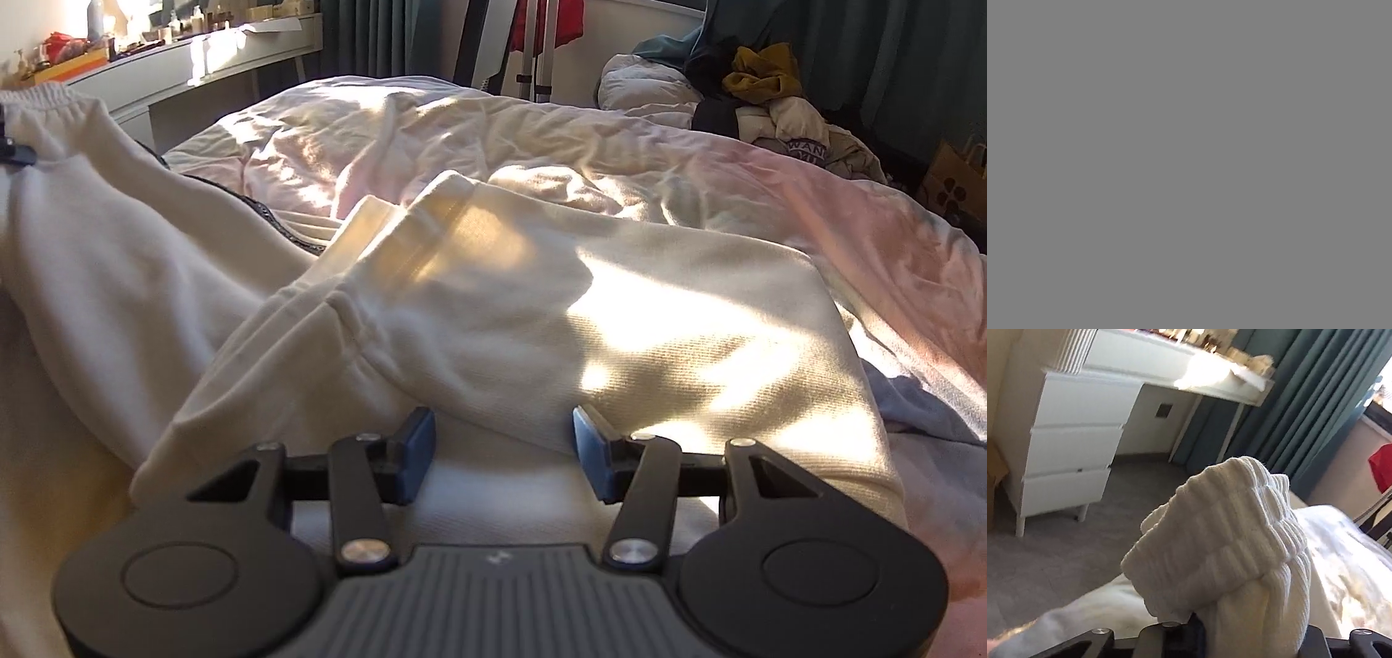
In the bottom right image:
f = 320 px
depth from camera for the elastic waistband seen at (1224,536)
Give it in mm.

98 mm

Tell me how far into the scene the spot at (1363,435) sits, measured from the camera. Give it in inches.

56.5 in

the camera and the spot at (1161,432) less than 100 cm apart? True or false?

false

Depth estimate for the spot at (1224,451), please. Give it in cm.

176.3 cm

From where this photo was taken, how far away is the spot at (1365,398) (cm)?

134.0 cm

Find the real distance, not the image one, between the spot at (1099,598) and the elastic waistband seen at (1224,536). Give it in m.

0.192 m

